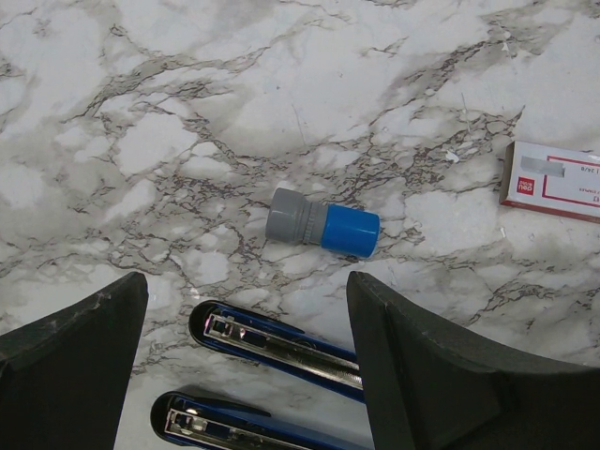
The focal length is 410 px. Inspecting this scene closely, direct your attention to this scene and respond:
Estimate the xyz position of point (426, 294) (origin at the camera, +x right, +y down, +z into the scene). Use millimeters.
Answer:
(77, 43, 257)

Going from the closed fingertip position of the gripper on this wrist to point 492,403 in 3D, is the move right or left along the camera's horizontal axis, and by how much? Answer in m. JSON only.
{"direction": "right", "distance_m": 0.046}

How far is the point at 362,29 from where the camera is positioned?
289mm

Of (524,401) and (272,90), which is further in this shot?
(272,90)

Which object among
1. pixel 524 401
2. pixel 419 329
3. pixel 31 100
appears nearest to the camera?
pixel 524 401

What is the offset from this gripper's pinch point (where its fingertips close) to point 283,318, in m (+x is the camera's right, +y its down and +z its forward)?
(0.008, 0.038, 0.108)

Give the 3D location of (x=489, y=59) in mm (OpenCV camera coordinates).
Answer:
(127, -111, 283)

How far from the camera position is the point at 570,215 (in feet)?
0.849

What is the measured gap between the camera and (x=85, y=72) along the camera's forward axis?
28.8 cm

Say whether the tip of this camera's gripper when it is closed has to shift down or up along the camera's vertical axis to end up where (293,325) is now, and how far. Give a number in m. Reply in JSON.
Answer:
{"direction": "down", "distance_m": 0.043}

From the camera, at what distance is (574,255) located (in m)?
0.260

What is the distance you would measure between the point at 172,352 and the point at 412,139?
0.209 meters

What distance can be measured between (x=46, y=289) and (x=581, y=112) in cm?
37.3

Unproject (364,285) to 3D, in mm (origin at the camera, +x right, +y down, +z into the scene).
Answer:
(20, 19, 129)

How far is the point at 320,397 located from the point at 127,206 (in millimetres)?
177

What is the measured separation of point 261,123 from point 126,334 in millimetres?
190

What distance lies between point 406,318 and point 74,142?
0.891ft

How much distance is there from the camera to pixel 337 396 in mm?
247

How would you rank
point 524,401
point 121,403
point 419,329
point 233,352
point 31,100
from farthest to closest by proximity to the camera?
point 31,100 > point 233,352 > point 121,403 > point 419,329 > point 524,401

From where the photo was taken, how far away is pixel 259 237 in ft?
0.868

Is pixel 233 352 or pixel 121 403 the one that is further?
pixel 233 352

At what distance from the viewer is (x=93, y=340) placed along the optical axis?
0.096 meters

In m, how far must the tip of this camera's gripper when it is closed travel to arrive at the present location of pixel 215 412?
0.117

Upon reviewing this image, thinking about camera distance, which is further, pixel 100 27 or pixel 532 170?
pixel 100 27

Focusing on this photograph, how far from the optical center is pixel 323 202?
26.8cm

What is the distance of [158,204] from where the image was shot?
270mm

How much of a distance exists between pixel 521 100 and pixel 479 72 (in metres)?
0.033
